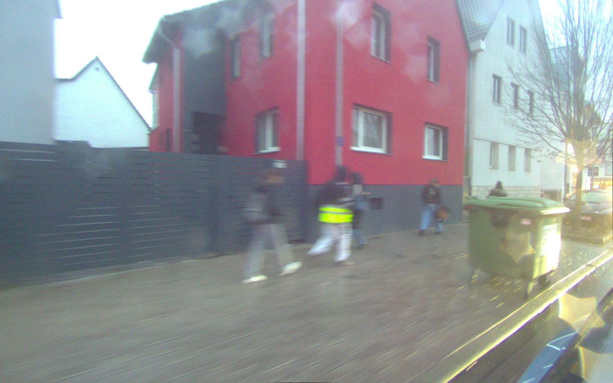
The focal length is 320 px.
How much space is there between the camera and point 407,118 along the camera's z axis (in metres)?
9.79

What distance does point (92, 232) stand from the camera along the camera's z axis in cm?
474

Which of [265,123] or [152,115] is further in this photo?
[152,115]

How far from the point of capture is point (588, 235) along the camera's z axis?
9.22 m

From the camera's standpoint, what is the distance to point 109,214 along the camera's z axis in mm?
4852

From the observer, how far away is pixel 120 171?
16.2 ft

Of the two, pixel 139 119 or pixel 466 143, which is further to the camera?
pixel 139 119

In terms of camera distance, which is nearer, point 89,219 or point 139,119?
point 89,219

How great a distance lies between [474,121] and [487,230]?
10020 mm

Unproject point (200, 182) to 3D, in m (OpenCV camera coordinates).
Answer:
(-1.86, -0.10, 5.77)

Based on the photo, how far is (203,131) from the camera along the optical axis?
478 inches

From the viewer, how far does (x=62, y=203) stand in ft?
14.8

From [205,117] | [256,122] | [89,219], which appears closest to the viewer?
[89,219]

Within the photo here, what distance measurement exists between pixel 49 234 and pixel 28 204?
1.53ft

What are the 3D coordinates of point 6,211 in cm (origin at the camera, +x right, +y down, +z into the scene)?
(-387, 29, 414)

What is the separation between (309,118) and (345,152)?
1320 millimetres

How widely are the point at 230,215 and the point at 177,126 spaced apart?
6.30 meters

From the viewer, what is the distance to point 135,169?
5.06 m

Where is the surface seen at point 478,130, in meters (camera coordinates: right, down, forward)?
(7.34, -2.29, 13.18)

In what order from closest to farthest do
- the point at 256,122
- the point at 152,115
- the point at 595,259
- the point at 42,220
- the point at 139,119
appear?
the point at 42,220 < the point at 595,259 < the point at 256,122 < the point at 152,115 < the point at 139,119

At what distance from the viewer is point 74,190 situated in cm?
462

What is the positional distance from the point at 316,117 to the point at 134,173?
401 cm

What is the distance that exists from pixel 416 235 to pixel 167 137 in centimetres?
1033
